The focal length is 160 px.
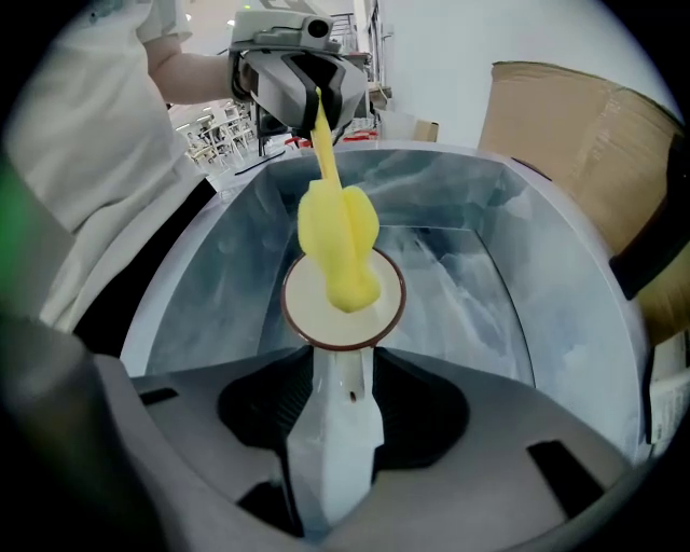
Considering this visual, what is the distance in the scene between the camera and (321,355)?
0.165 metres

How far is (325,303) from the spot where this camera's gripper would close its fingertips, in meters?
0.033

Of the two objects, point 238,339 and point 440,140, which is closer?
point 238,339

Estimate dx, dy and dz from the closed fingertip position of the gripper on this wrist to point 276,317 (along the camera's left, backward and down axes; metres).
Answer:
(0.077, -0.081, 0.004)

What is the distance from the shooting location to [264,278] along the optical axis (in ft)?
0.626

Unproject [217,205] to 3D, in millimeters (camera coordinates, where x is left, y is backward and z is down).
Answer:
(129, -133, -67)

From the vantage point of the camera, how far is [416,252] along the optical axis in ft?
0.776

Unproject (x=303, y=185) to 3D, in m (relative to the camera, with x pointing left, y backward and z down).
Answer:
(0.060, -0.215, -0.123)

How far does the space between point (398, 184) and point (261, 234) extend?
7.67 inches

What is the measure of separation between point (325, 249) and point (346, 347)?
6.0 centimetres

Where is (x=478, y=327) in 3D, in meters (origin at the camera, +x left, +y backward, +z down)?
(-0.167, -0.164, 0.070)

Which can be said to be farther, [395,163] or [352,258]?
[395,163]

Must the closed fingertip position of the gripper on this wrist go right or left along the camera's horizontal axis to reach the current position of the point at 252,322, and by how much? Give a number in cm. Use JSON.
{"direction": "left", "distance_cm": 9.5}

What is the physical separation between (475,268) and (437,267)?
0.227 feet

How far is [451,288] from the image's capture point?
0.198m

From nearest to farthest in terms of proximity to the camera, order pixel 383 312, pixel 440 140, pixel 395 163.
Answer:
pixel 383 312, pixel 395 163, pixel 440 140

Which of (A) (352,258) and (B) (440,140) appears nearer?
(A) (352,258)

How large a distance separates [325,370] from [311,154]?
0.258 meters

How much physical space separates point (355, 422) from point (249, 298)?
0.167 metres

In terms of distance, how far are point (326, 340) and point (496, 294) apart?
0.249 metres

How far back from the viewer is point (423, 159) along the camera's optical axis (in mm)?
174

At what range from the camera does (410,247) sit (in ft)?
0.798

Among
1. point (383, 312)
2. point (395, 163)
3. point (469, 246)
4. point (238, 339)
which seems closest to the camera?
point (383, 312)

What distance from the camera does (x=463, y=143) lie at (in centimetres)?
39.5

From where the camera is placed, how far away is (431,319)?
177 millimetres

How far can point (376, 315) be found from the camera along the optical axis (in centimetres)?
9.8

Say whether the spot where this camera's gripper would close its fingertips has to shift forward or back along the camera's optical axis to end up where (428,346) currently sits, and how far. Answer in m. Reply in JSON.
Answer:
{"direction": "forward", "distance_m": 0.053}
